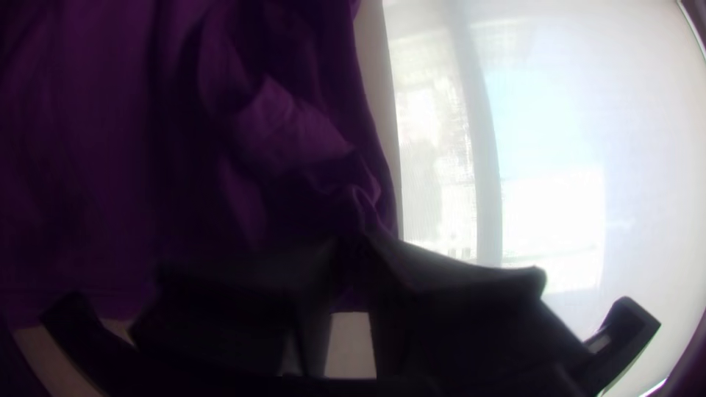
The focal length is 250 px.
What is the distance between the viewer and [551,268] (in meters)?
0.39

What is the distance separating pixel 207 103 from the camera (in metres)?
0.11

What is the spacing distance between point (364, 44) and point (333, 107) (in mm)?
219

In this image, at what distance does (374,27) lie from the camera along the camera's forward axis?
38.2 cm

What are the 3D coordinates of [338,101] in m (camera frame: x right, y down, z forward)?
(-0.010, -0.045, 0.163)

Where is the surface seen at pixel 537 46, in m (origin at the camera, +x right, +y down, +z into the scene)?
(0.437, -0.290, 0.428)

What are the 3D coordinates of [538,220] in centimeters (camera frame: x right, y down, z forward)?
(38.2, 10.8, 41.2)

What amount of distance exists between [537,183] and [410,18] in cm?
50.7

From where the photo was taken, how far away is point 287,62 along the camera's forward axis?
0.502ft

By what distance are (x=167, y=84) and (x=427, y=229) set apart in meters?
0.52

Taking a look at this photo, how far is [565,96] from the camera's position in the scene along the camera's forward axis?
39.9 centimetres

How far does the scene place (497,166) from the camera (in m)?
0.47

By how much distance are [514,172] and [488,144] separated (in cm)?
8.2

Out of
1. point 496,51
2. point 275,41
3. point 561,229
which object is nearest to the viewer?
point 275,41

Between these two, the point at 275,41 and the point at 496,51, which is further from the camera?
the point at 496,51

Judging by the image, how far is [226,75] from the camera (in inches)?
4.92

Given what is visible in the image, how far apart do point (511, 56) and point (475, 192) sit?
0.33 meters

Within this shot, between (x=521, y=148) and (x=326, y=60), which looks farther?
(x=521, y=148)

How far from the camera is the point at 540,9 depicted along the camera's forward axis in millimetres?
416

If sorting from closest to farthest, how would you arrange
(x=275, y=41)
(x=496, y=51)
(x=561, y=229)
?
(x=275, y=41)
(x=561, y=229)
(x=496, y=51)

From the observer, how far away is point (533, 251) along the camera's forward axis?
40.9 centimetres

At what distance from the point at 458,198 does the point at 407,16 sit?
18.78 inches

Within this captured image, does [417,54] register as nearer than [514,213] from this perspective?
No
